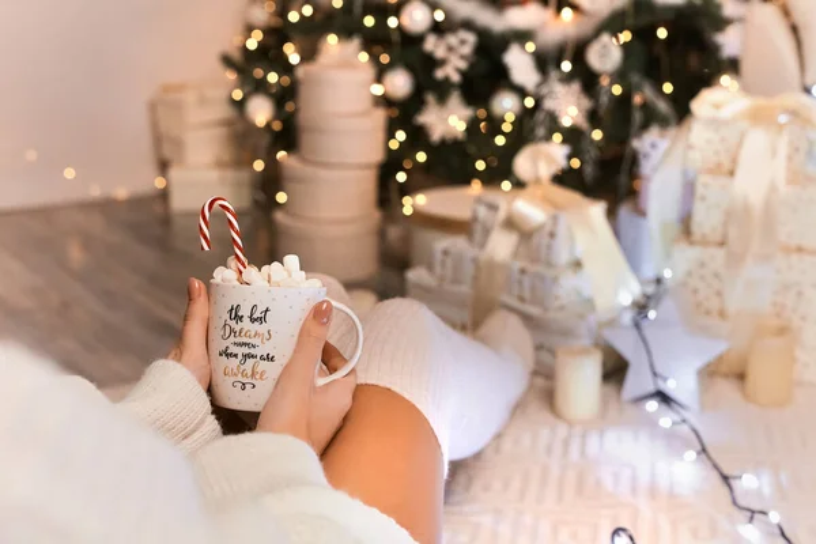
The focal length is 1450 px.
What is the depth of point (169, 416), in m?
1.811
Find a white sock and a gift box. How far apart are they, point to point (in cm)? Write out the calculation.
White sock: at (449, 370), depth ≈ 210.0 cm
Gift box: at (208, 187), depth ≈ 418.2 cm
Difference across the image ≈ 74.1 cm
Depth difference = 418.2 − 210.0 = 208.2 cm
Total distance = √(difference across the image² + depth difference²) = √(74.1² + 208.2²) = 221.0 cm
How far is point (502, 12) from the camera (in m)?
3.459
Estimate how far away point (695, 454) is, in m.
2.313
